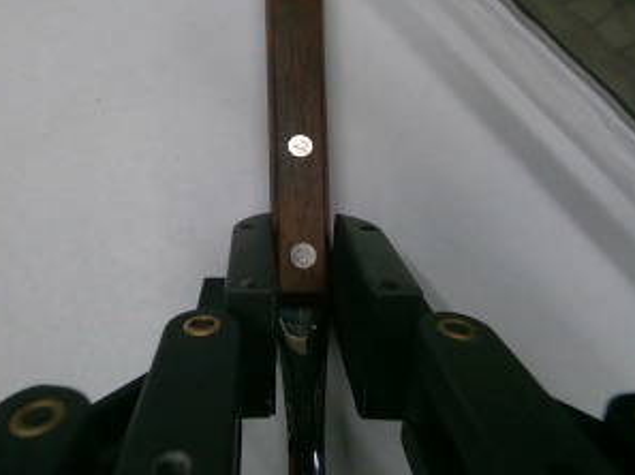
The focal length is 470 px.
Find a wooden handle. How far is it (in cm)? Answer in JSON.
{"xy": [298, 159], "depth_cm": 9.3}
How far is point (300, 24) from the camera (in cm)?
10.0
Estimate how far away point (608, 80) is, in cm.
11.9
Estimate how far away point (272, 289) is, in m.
0.07
